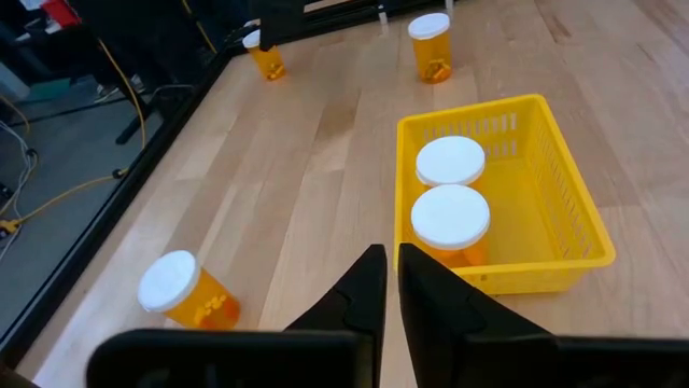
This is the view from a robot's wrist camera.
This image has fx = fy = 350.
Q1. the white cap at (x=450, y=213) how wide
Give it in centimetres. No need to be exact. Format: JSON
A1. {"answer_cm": 4}

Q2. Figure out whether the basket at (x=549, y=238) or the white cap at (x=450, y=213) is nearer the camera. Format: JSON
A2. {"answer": "white cap"}

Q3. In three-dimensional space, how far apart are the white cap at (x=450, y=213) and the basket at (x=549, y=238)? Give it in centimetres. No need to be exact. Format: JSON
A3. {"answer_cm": 9}

